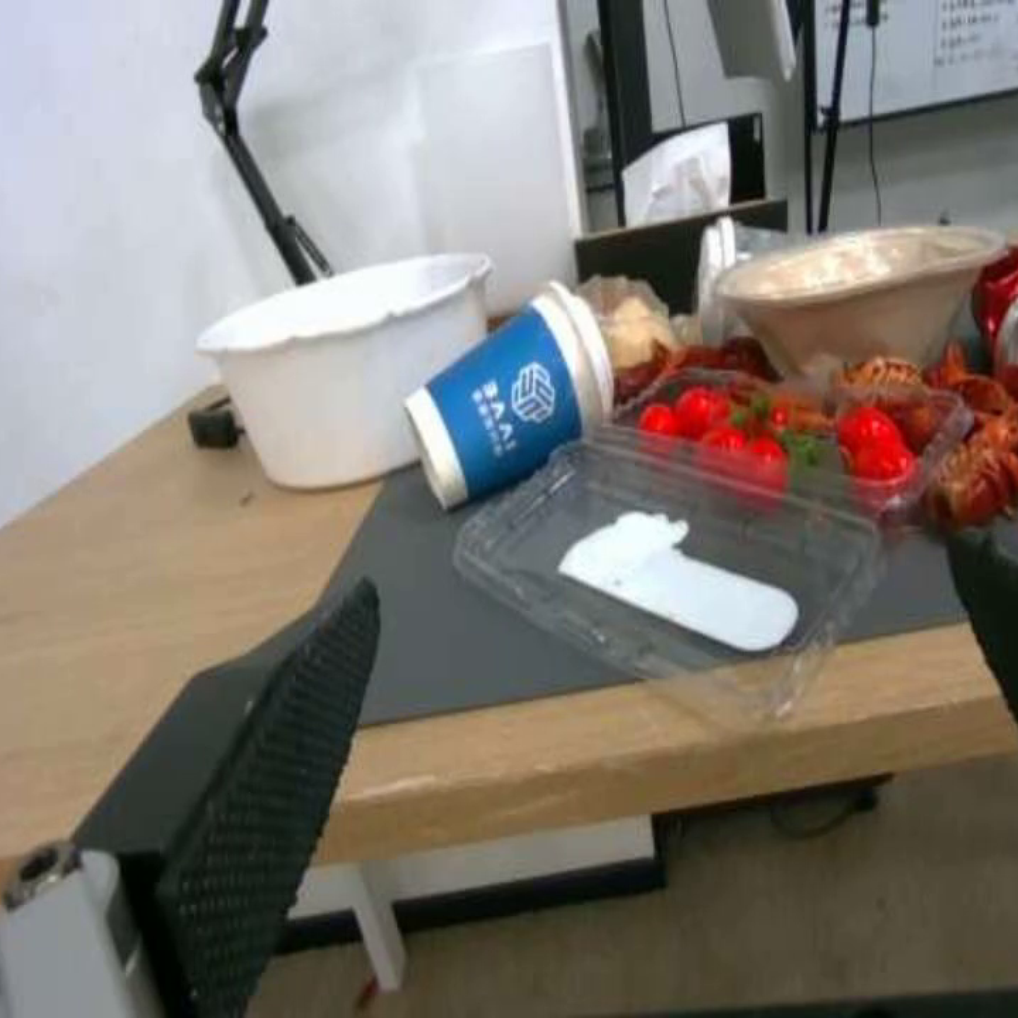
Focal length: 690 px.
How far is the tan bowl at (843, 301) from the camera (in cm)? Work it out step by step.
True span ≈ 14.4 cm
Endpoints: (735, 313), (970, 288)
Span in the image = √((970 − 735)² + (313 − 288)²) = 236 px
Distance from the camera = focal length × true span / span in the image = 690 × 14.4 / 236 = 42.1 cm
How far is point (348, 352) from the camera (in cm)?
44.0
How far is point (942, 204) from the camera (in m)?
2.778
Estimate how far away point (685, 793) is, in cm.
23.9
